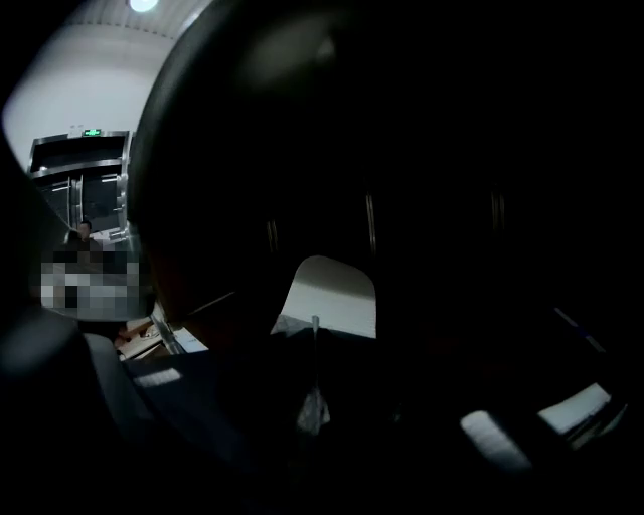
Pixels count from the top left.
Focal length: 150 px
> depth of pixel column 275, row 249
approx. 56.1 cm
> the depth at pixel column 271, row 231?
approx. 54.6 cm
